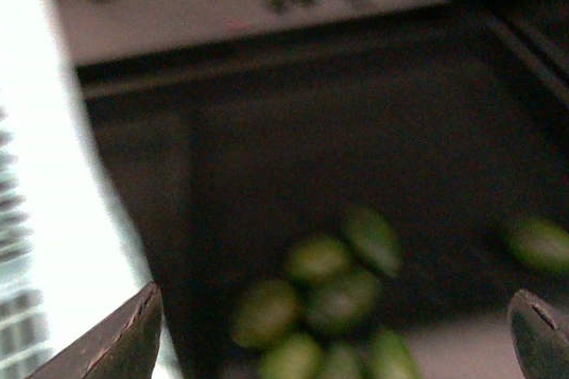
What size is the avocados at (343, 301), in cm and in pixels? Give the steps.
Physical span ≈ 9.9 cm
Endpoints: (307, 324), (378, 280)
Apparent span = √((378 − 307)² + (324 − 280)²) = 84 px
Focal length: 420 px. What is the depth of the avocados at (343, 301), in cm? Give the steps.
Distance = focal length × physical span ÷ apparent span = 420 × 9.9 ÷ 84 = 49.5 cm
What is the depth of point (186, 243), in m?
0.542
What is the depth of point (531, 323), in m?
0.091
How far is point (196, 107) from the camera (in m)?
0.766
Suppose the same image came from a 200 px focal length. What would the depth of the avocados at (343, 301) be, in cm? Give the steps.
Distance = focal length × physical span ÷ apparent span = 200 × 9.9 ÷ 84 = 23.6 cm
